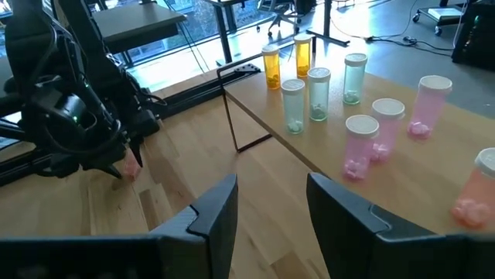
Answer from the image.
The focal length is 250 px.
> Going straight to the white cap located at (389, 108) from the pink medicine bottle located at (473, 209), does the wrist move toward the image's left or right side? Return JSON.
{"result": "left"}
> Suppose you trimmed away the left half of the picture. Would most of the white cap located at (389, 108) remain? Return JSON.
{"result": "yes"}
